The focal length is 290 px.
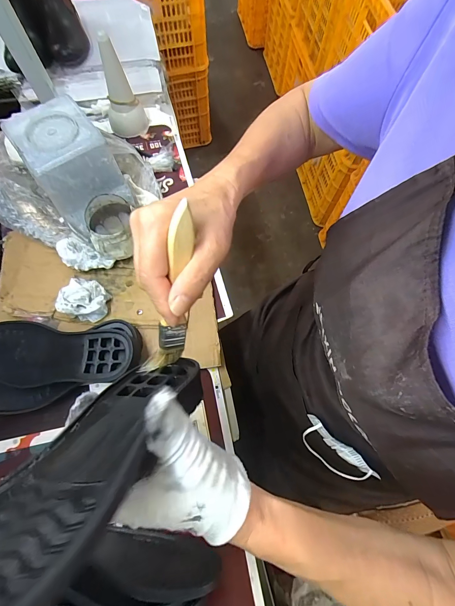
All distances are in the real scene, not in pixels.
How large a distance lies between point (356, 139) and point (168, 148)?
33.5 cm

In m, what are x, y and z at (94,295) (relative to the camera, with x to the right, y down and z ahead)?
(-0.186, -0.010, 0.409)

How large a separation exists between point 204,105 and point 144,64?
2.757 feet

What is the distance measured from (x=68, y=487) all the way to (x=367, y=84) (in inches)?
14.58

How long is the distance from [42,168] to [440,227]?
1.323 feet

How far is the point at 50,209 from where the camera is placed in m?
0.468

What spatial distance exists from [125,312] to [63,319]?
8.9 cm

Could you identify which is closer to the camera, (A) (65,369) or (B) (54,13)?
(A) (65,369)

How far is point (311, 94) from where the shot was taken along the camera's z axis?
1.004 ft

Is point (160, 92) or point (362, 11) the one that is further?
point (362, 11)

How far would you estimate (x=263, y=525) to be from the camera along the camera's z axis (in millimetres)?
212

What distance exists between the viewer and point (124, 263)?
441 mm

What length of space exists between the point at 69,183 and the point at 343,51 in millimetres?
1022

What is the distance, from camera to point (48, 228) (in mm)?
460

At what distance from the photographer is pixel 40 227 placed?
455mm

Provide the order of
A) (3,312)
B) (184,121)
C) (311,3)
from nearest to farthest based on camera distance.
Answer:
1. (3,312)
2. (311,3)
3. (184,121)

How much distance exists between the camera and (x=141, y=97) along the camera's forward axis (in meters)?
0.589

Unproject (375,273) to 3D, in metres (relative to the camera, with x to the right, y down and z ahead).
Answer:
(0.104, -0.021, 0.206)

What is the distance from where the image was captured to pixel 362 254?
0.230 m

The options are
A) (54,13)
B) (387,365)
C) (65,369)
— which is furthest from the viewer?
(54,13)

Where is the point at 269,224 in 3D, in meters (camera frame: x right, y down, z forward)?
(0.203, -0.382, 1.423)

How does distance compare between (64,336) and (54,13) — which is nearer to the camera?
(64,336)

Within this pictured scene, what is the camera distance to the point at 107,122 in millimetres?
560
